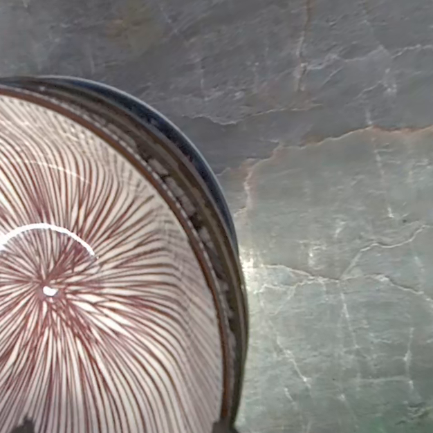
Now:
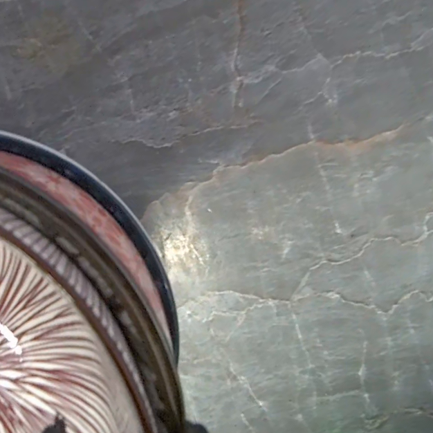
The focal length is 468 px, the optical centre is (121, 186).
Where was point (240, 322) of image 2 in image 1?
[289, 297]
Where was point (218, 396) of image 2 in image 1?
[263, 368]
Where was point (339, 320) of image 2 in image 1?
[387, 303]
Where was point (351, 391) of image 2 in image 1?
[395, 376]
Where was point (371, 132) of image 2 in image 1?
[428, 122]
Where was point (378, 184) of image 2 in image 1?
[432, 172]
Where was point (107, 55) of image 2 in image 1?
[183, 37]
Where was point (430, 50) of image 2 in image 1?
out of view
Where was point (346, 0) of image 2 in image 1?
out of view
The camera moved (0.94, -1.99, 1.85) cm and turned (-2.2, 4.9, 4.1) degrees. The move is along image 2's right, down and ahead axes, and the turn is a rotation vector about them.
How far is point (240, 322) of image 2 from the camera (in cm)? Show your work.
Same point in image 1: (289, 297)
Lens distortion: small, but non-square pixels can throw off triangulation
Depth ≈ 19.1 cm
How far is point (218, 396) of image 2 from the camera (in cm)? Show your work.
Same point in image 1: (263, 368)
Lens distortion: small, but non-square pixels can throw off triangulation
Depth ≈ 20.0 cm
